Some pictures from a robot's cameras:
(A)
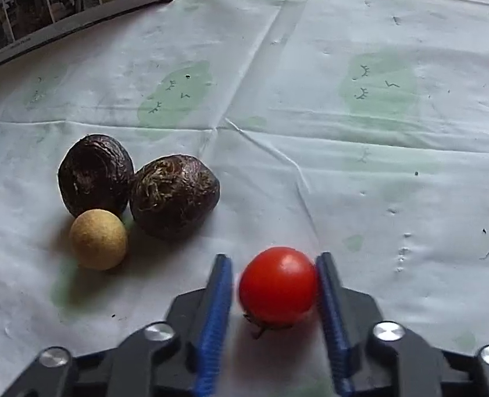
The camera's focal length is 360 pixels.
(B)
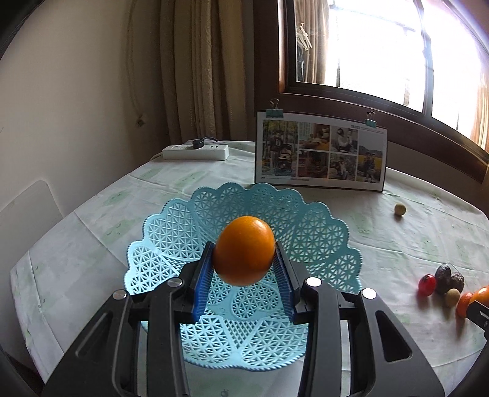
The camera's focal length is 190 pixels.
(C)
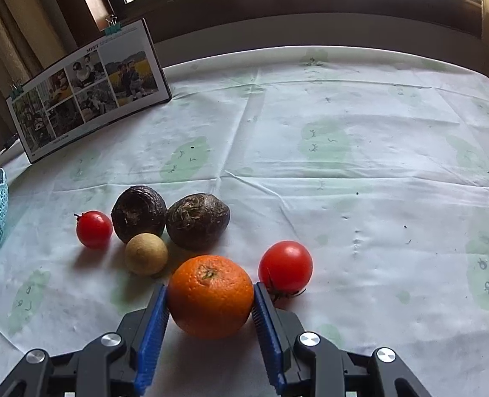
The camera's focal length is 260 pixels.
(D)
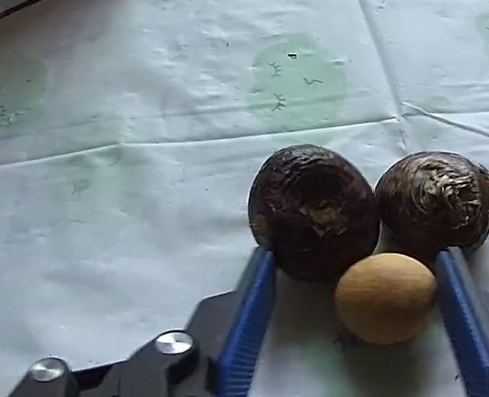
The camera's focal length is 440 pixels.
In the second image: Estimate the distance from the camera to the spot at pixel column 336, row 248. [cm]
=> 17.1 centimeters
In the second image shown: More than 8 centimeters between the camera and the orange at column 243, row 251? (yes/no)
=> yes
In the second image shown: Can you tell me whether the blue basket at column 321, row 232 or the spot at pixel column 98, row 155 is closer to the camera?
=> the blue basket at column 321, row 232
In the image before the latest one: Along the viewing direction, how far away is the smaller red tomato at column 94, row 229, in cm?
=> 16.6 centimeters
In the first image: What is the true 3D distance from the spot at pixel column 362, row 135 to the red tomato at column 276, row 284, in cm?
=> 9.4 centimeters
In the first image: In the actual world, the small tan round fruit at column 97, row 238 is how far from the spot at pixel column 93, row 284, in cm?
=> 2.5 centimeters
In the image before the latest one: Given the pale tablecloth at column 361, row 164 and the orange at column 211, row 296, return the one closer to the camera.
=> the orange
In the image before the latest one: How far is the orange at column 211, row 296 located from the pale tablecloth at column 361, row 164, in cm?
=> 15.0 centimeters
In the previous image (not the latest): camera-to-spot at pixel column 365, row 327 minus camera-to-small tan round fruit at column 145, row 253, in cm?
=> -3.5 centimeters
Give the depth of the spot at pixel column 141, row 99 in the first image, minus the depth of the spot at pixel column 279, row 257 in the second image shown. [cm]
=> 11.9 centimeters
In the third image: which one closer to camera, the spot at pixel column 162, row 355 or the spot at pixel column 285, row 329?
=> the spot at pixel column 285, row 329
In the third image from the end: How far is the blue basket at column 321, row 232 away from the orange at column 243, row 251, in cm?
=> 12.8 centimeters
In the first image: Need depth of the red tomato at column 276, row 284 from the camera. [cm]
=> 10.5 centimeters
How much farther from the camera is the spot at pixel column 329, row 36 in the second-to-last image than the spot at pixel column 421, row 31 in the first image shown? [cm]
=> 35.0 centimeters
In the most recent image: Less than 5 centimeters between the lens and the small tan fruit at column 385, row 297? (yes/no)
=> no
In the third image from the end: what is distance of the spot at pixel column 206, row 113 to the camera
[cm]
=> 69.1 centimeters
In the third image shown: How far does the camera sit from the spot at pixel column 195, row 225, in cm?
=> 14.7 centimeters
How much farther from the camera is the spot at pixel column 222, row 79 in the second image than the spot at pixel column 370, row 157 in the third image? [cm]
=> 45.3 centimeters
